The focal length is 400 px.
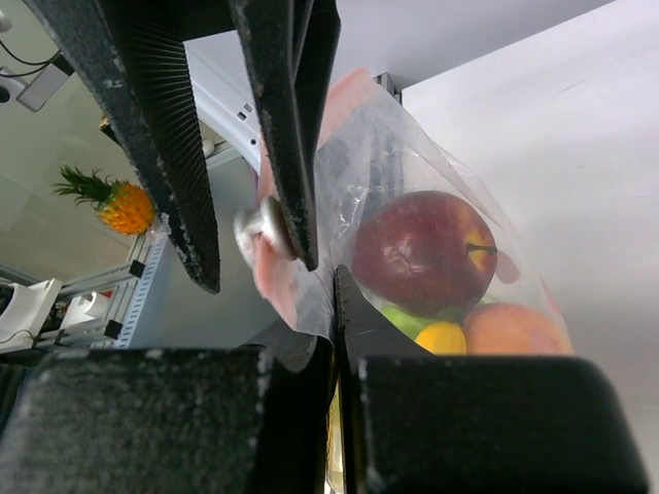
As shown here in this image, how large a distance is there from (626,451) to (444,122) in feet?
1.88

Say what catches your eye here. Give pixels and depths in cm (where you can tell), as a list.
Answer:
- peach (516, 330)
- toy pineapple (122, 205): 79.3 cm
- red apple (422, 253)

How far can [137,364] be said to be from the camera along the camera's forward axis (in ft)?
0.13

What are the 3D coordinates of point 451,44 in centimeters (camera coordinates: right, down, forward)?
(18.5, -32.4, 63.0)

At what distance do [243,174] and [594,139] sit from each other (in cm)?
57.0

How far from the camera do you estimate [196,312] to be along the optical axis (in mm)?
626

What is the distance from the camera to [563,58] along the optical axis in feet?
1.65

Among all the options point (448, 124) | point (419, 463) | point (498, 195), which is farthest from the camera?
point (448, 124)

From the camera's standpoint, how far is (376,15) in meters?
0.61

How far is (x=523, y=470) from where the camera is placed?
0.106ft

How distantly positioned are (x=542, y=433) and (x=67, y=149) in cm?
201.7

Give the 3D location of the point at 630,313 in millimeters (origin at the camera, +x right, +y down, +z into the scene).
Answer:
(245, 52, 329)

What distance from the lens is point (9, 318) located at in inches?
31.82

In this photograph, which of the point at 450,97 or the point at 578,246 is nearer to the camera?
the point at 578,246

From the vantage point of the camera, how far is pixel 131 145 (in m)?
0.10

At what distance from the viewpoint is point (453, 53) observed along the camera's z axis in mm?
640

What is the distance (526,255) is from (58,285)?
36.57 inches

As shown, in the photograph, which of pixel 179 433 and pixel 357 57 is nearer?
pixel 179 433
